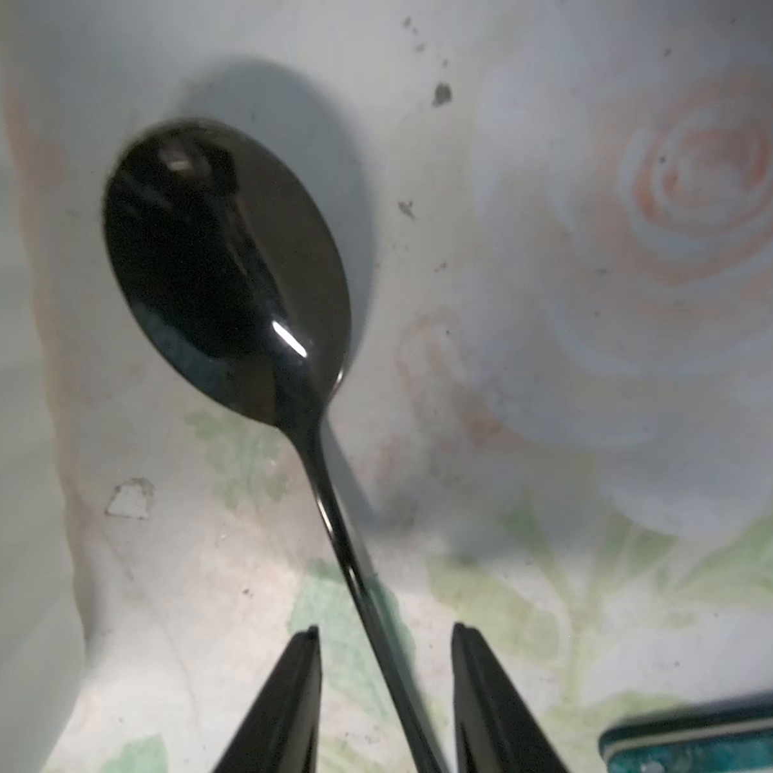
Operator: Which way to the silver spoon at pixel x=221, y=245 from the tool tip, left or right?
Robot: left
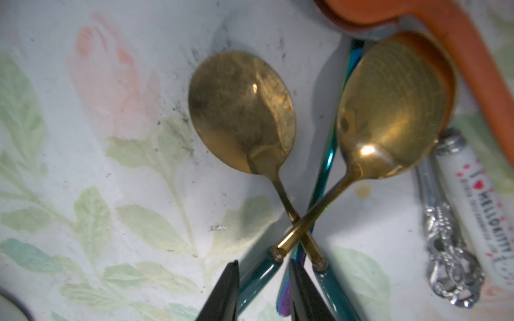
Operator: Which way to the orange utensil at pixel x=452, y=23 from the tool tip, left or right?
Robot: right
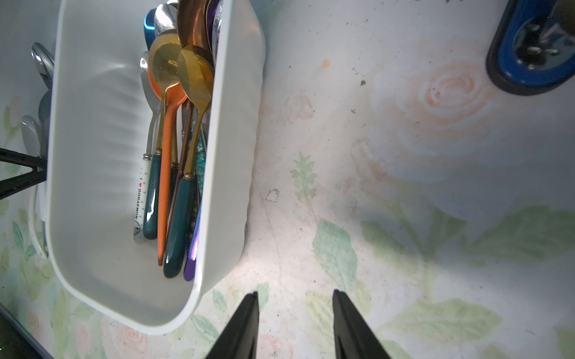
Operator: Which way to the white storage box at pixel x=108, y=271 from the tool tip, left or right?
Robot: left
